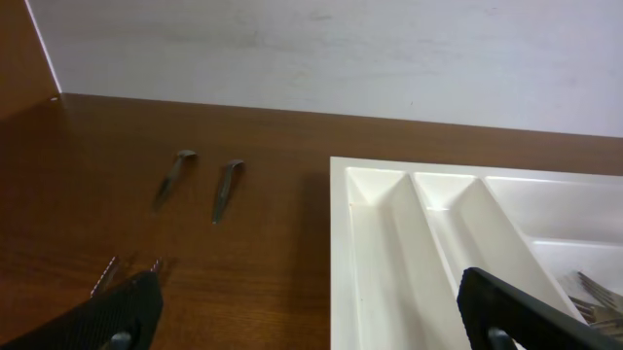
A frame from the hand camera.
How far ahead of the fingertips, along the approach axis, is the fork at x=606, y=297? Tell me briefly.
Estimated 13.8 cm.

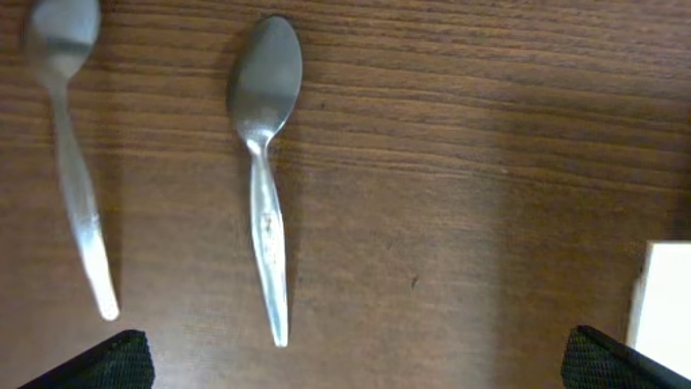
How far ahead of the fingertips, along the approach axis, is the spoon at x=60, y=33? Tell me briefly.
Estimated 9.2 cm.

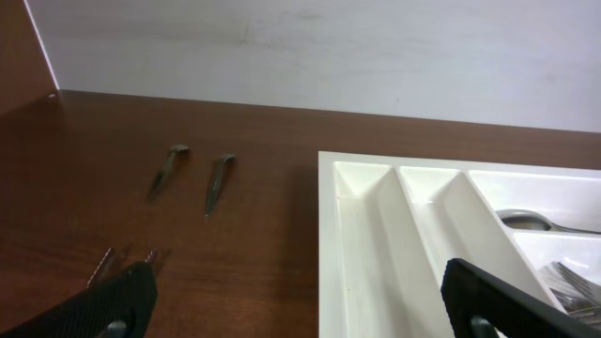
How far ahead of the fingertips, along the approach axis, is the metal spoon at x=520, y=219? Tell me briefly.
Estimated 23.2 cm.

